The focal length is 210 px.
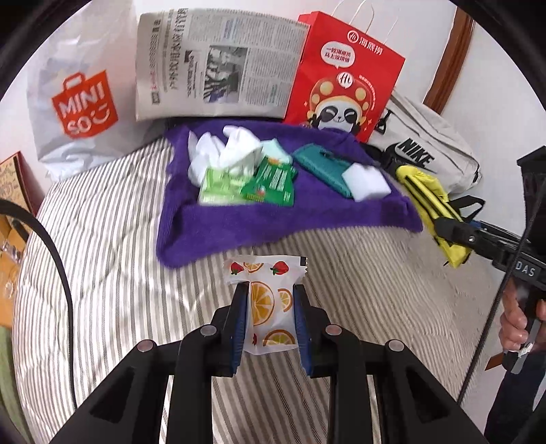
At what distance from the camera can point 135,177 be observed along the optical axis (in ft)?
0.792

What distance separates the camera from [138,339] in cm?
13.4

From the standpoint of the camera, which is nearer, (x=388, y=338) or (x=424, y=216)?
(x=424, y=216)

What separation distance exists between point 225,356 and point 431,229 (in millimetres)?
188

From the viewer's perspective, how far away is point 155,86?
196 mm

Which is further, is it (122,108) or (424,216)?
(122,108)

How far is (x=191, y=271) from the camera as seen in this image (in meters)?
0.185

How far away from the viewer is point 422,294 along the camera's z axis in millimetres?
226

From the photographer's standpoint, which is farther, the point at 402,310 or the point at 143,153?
the point at 143,153

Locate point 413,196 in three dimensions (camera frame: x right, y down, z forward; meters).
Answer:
(0.135, -0.038, 0.161)

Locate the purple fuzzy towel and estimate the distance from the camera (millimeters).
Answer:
(238, 222), 194 millimeters

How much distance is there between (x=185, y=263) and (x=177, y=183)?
0.077m

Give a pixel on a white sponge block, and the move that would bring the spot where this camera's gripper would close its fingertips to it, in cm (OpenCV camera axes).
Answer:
(367, 180), offset (13.7, -11.4, 13.4)

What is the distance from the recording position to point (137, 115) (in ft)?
0.634

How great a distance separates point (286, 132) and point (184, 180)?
0.231 m

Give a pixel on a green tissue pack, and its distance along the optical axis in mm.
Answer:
[269, 186], 232 mm

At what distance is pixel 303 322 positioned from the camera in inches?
3.39

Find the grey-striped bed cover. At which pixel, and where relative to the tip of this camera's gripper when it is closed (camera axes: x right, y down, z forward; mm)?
(119, 239), offset (-162, -32, 53)

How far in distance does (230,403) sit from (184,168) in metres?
0.241

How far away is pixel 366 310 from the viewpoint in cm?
19.8

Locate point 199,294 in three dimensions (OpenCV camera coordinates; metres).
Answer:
(-0.062, 0.051, 0.174)
